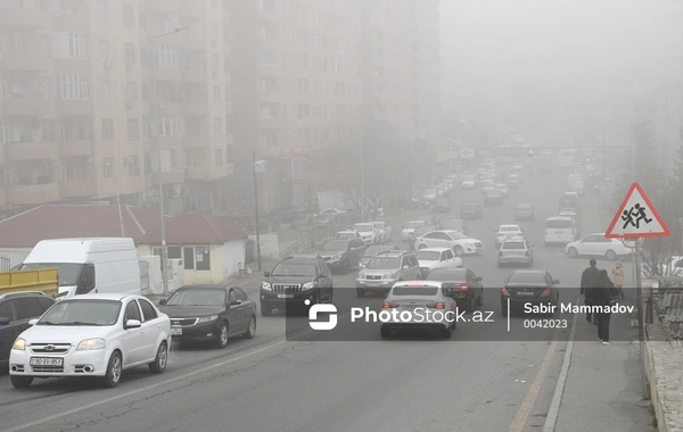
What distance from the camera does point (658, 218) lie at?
563 inches

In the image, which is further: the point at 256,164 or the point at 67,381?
the point at 256,164

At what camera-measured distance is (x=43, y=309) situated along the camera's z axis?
1916cm

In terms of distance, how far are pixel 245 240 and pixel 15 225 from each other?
13308 mm

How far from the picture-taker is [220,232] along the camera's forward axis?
45.8 meters

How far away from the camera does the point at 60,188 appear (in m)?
61.5

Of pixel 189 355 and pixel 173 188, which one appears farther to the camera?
pixel 173 188

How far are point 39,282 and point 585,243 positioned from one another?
4150cm

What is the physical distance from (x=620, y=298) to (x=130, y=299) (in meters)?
21.1

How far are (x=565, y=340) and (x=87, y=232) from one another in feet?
88.3

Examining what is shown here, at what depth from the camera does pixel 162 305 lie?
2314 cm

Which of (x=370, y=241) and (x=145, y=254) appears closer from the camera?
(x=145, y=254)

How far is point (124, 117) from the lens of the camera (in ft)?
221

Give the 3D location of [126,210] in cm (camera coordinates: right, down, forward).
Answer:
(-1045, -25, 4822)

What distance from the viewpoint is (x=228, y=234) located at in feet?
152

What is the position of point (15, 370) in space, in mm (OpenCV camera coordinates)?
(-5146, 2434, 15617)

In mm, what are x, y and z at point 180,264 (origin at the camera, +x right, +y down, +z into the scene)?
(-7318, 2198, 44969)

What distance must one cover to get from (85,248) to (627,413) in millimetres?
17547

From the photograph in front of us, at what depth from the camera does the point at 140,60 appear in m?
71.1

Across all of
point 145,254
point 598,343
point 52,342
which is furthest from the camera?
point 145,254

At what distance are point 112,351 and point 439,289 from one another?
32.7ft

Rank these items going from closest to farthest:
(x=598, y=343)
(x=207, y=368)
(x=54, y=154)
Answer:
1. (x=207, y=368)
2. (x=598, y=343)
3. (x=54, y=154)

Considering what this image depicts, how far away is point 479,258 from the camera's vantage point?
59.2 meters
